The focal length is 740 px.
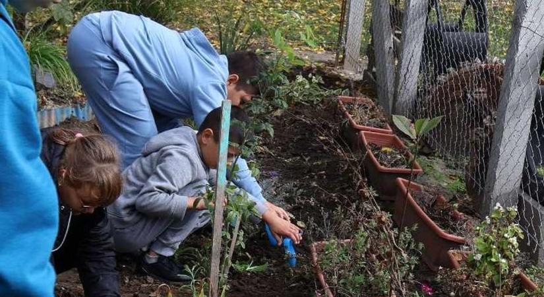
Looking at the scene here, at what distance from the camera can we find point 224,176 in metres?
2.44

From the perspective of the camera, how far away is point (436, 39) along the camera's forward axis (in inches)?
229

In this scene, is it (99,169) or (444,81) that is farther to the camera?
(444,81)

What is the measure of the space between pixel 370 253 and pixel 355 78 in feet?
14.1

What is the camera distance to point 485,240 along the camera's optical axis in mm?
2957

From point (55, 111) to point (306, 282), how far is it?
2587 millimetres

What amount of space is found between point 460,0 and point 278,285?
353 cm

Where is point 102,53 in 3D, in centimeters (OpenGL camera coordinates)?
(-87, 48, -378)

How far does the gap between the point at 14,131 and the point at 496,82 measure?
3757 millimetres

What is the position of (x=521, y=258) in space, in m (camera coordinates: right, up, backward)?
(1.25, -0.55, -3.72)

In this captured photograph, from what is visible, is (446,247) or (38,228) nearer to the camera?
(38,228)

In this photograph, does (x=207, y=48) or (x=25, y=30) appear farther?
(x=25, y=30)

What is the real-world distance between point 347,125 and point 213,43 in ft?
11.5

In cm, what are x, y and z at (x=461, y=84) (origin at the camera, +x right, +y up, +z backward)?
(129, 44, -502)

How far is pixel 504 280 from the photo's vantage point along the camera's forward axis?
3.03 meters

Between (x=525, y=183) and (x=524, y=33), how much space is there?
82 cm

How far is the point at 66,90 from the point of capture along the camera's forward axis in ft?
18.1

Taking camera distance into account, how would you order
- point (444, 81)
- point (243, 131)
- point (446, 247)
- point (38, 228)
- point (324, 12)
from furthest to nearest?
point (324, 12) → point (444, 81) → point (446, 247) → point (243, 131) → point (38, 228)

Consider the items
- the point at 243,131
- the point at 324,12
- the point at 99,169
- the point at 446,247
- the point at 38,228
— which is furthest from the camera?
the point at 324,12

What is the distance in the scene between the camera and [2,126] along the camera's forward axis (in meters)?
1.33

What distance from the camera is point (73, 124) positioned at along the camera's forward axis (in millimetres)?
5086

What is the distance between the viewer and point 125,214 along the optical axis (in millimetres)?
3379

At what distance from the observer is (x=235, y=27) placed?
6.09m
